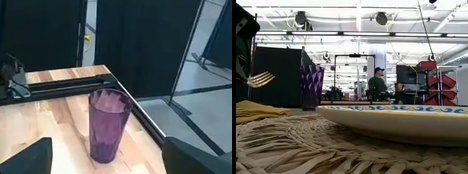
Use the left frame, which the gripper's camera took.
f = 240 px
Q: How much distance separates the camera from the spot at pixel (70,1)?
A: 141 cm
Q: Under 30 cm from the camera, the spot at pixel (105,105)?
A: No
Q: How far away does the spot at pixel (9,141) sit from the point where this was shot?
A: 56 cm
Q: Which would the camera see as farther away: the spot at pixel (137,34) or the spot at pixel (51,44)?
A: The spot at pixel (137,34)
Q: From where the camera stands, is the spot at pixel (136,160) or the spot at pixel (23,43) closer?
A: The spot at pixel (136,160)
